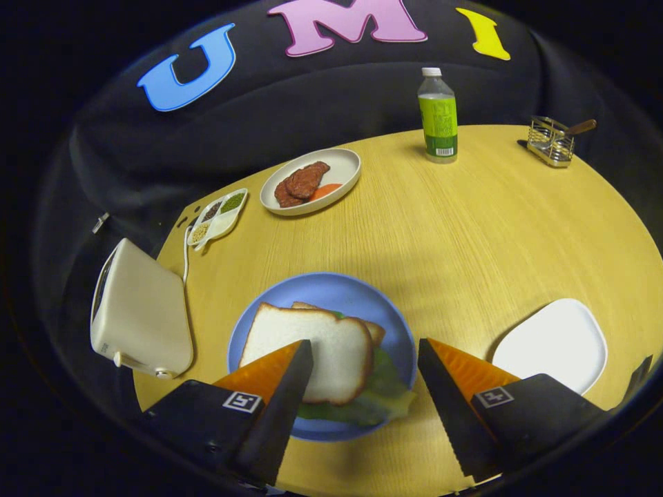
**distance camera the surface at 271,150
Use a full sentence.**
In this image, the depth of the surface at 271,150 is roughly 571 mm.

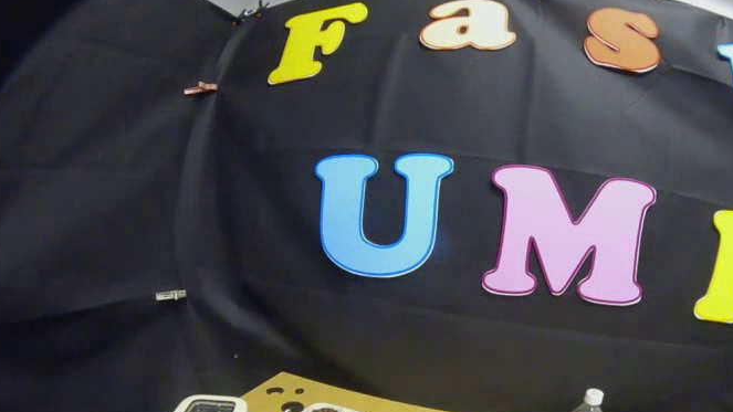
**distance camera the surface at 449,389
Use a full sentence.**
In this image, the depth of the surface at 449,389 is roughly 733 mm.

